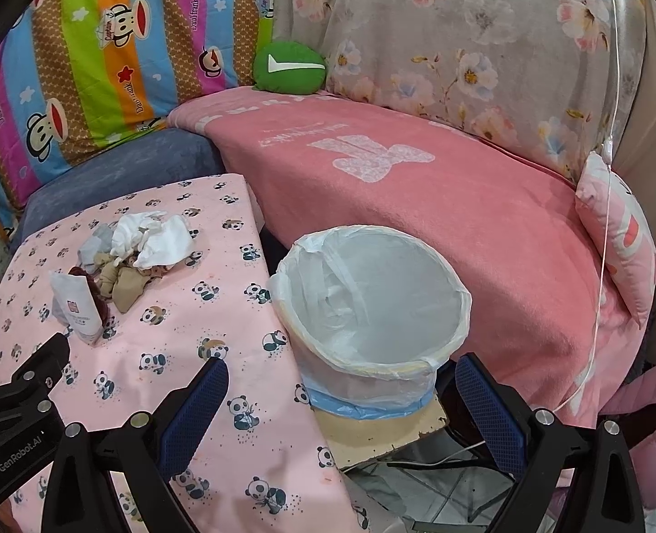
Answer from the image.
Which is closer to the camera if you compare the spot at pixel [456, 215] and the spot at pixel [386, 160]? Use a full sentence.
Checking the spot at pixel [456, 215] against the spot at pixel [386, 160], the one with less depth is the spot at pixel [456, 215].
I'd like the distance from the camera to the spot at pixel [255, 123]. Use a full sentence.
The distance from the camera to the spot at pixel [255, 123] is 72.6 cm.
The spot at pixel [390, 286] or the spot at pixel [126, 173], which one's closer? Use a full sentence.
Of the two, the spot at pixel [126, 173] and the spot at pixel [390, 286], the one nearest the camera is the spot at pixel [390, 286].
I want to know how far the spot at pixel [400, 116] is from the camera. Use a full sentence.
The distance from the camera to the spot at pixel [400, 116] is 90.7 cm.
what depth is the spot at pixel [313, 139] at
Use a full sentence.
The spot at pixel [313, 139] has a depth from the camera of 63.2 cm.
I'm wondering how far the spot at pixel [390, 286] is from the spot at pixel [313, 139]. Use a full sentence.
The segment joining the spot at pixel [313, 139] and the spot at pixel [390, 286] has a length of 40.2 cm.
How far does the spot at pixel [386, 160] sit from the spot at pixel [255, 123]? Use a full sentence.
The distance from the spot at pixel [255, 123] to the spot at pixel [386, 160] is 41.3 cm.
